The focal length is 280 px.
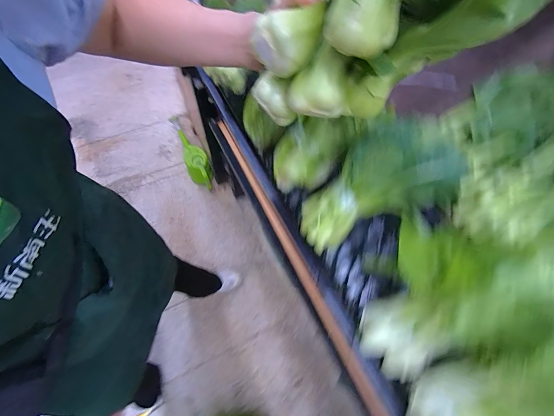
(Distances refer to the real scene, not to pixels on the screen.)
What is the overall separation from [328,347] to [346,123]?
103.6 centimetres

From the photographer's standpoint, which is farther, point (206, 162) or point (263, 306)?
point (206, 162)

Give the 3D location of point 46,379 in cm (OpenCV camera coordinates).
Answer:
(-27.5, 20.4, 33.2)

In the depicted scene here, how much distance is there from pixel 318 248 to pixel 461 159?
23.9 cm

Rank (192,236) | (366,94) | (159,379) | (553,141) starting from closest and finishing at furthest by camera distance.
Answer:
1. (366,94)
2. (553,141)
3. (159,379)
4. (192,236)

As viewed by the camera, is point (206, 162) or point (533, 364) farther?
point (206, 162)

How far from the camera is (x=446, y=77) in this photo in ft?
1.892

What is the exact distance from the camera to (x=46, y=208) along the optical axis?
0.234 meters

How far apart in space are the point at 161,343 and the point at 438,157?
1252mm

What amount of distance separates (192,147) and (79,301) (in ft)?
3.885

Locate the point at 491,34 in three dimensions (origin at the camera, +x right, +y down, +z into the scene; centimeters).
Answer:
(17.8, -14.4, 23.2)

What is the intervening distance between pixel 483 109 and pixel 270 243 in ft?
3.531

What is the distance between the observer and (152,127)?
176.6 centimetres

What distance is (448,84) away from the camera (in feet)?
1.913

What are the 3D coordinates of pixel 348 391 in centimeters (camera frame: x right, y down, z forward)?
(28.7, 73.2, 111.2)

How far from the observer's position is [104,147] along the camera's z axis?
5.467ft

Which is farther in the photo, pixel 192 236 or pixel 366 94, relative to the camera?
pixel 192 236

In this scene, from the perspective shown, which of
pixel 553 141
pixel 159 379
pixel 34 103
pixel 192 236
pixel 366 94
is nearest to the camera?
pixel 34 103

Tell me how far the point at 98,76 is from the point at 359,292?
2129 millimetres

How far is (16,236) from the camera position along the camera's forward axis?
0.212m

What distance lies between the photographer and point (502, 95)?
0.467 meters

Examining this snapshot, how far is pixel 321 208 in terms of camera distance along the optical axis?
1.495ft

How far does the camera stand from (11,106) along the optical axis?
0.658 feet
